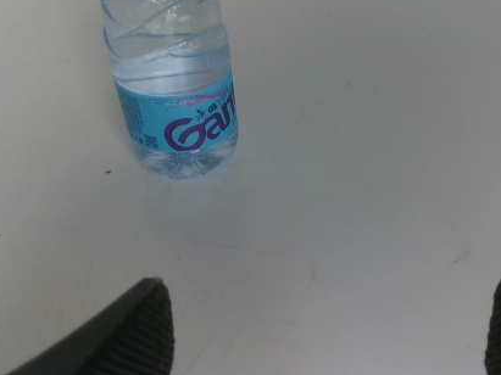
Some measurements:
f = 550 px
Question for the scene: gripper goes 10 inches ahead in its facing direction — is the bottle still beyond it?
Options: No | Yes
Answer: No
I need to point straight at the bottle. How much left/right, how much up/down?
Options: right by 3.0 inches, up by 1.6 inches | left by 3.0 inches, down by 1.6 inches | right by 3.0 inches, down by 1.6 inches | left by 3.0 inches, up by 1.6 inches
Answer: left by 3.0 inches, up by 1.6 inches
